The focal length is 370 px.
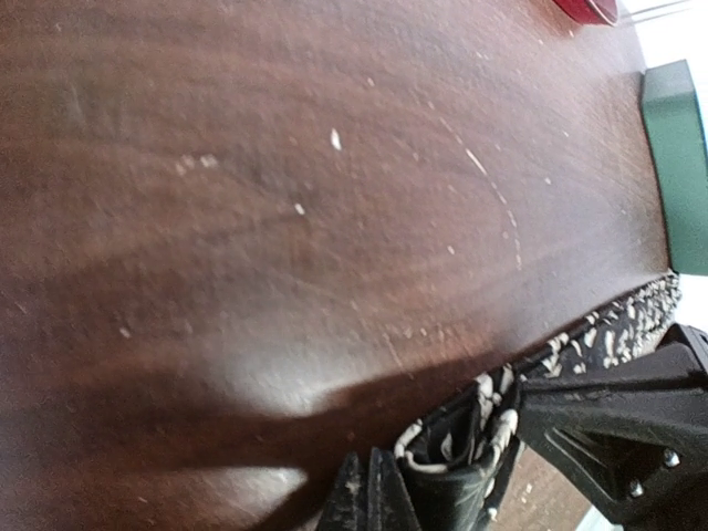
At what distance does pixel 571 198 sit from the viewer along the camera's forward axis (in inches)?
7.20

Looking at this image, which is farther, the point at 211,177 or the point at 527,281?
the point at 527,281

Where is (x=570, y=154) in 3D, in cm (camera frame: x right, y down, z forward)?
(11.8, -7.0, 18.4)

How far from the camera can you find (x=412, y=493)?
0.084 metres

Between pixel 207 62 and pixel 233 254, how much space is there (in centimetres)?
4.5

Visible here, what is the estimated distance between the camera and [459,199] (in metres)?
0.121

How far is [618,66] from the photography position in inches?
12.18

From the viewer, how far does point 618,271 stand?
0.806ft

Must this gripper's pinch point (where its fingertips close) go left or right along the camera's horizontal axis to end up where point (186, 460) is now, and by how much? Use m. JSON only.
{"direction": "left", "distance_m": 0.040}

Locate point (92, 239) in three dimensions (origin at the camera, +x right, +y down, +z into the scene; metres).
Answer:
(-0.053, -0.007, 0.058)

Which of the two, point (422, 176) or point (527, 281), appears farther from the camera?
point (527, 281)

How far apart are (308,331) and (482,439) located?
0.062 meters

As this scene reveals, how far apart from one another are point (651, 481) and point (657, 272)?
0.398 metres

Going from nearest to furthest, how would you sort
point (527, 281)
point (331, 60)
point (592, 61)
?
point (331, 60) < point (527, 281) < point (592, 61)

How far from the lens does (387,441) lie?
10.4 cm

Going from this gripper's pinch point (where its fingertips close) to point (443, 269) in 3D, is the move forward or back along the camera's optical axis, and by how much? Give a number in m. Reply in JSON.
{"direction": "forward", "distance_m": 0.023}

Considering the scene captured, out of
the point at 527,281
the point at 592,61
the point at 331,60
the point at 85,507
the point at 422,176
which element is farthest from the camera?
the point at 592,61

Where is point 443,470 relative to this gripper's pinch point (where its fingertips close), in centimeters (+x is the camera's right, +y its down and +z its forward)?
(1.9, -0.3, -0.9)

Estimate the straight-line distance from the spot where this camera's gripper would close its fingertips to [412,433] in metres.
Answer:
0.016

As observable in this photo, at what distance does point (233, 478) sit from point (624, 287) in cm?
31.0

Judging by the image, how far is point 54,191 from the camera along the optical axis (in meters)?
0.053

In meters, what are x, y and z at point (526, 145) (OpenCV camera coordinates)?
(0.073, -0.059, 0.151)

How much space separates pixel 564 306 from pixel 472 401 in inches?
3.93

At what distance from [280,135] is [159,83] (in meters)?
0.031

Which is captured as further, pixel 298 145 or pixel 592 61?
pixel 592 61

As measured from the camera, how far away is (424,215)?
111mm

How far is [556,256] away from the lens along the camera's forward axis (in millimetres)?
169
